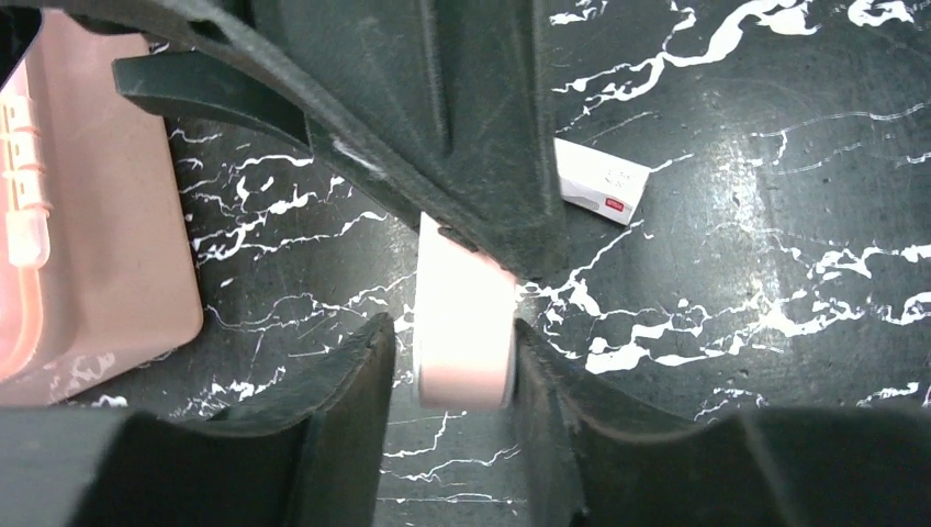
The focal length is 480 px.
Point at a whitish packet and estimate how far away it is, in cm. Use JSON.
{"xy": [598, 181], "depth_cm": 21.2}
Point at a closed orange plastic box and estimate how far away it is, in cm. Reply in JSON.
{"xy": [89, 219], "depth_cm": 24.1}
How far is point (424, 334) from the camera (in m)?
0.118
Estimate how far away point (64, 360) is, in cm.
22.6
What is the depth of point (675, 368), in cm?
21.7
